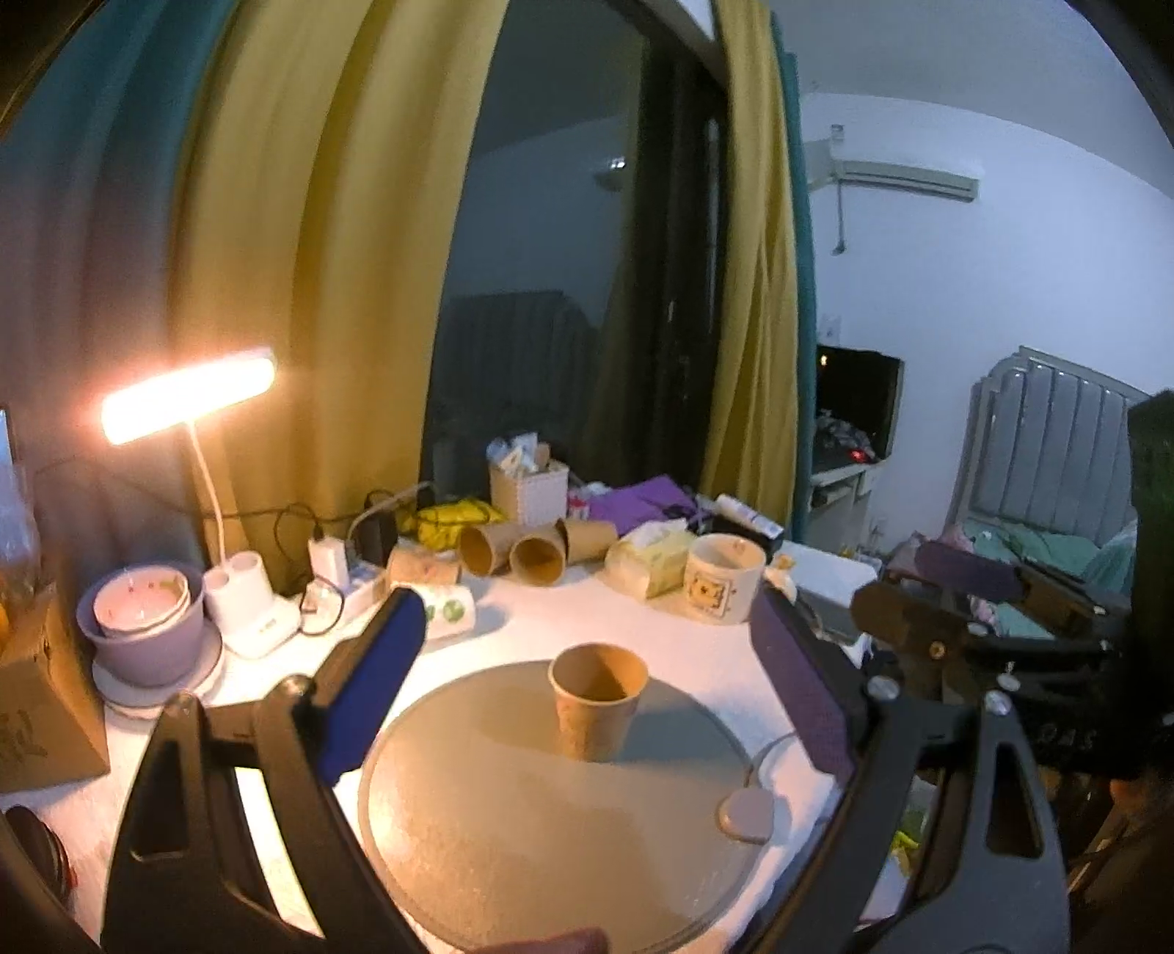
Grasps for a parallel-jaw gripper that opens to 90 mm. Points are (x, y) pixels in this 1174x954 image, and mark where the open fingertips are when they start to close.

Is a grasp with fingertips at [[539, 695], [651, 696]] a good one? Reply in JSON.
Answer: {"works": true}

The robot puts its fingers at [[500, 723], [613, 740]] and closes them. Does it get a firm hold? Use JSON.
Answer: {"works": false, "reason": "slips"}

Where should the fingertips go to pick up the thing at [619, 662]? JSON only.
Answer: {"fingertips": [[539, 691], [653, 702]]}

